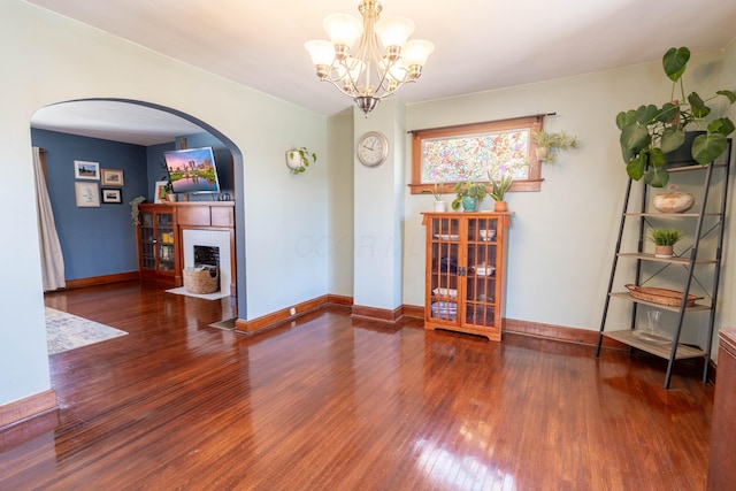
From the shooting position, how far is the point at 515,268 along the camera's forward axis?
381cm

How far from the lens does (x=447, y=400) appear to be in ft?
8.13

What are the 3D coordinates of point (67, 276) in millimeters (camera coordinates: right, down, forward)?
(-4990, 515, 5953)

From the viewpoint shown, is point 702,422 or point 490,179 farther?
point 490,179

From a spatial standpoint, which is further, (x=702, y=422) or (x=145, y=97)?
(x=145, y=97)

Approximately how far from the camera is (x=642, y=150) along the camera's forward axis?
281cm

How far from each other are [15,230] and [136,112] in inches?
121

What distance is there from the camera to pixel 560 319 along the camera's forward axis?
363cm

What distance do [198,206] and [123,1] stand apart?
3.99m

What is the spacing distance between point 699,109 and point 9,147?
4.59m

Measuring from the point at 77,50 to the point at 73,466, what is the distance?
8.24ft

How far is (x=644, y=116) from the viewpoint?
108 inches

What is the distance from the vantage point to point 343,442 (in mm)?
2033

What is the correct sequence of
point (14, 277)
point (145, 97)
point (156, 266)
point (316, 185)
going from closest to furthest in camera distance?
point (14, 277)
point (145, 97)
point (316, 185)
point (156, 266)

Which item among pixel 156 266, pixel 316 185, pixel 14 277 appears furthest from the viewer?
pixel 156 266

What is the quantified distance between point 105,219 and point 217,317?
12.5 ft

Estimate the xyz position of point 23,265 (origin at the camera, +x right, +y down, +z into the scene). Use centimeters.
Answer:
(-210, 12, 219)

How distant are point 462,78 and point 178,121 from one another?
3.93m

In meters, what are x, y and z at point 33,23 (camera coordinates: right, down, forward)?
(-2.02, -1.34, 2.17)

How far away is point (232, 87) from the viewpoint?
11.4 ft

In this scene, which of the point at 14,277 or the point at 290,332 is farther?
the point at 290,332

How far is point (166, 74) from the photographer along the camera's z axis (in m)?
2.90

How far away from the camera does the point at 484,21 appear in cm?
239
